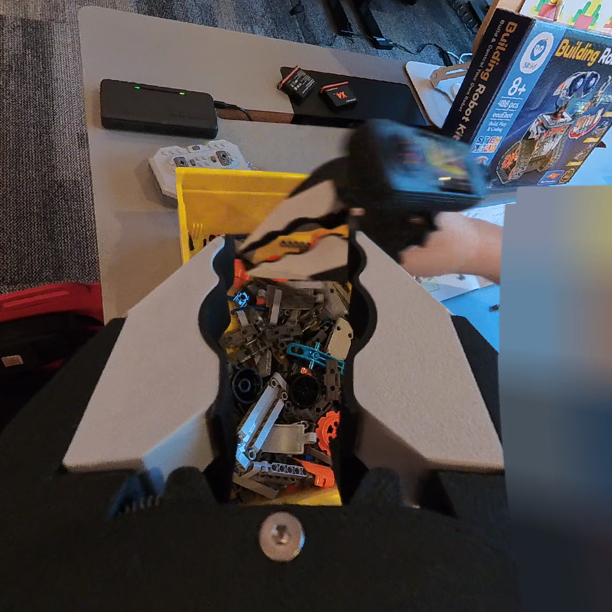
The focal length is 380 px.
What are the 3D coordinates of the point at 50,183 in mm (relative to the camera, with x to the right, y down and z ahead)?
(-747, -365, 1057)

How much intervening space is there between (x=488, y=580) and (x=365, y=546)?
0.049ft

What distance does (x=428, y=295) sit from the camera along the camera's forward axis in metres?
0.101

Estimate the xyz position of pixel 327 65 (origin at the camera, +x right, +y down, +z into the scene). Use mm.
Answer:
(37, -403, 596)

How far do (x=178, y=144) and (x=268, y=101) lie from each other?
0.532 ft

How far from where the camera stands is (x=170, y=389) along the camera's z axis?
76 mm

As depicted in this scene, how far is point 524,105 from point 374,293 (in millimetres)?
542

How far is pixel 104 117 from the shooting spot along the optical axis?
1.278 feet

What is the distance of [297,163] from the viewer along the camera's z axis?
500 mm

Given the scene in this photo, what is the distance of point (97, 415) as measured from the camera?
0.071 meters

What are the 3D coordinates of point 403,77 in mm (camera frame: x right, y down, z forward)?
(180, -425, 667)

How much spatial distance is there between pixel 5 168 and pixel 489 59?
123.1 centimetres

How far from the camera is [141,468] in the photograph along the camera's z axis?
0.065 m

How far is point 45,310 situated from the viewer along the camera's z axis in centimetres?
78.2

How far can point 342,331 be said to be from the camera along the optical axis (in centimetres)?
40.9

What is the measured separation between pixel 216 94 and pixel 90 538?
54.6cm

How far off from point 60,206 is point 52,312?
42.6 cm

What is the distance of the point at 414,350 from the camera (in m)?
0.085
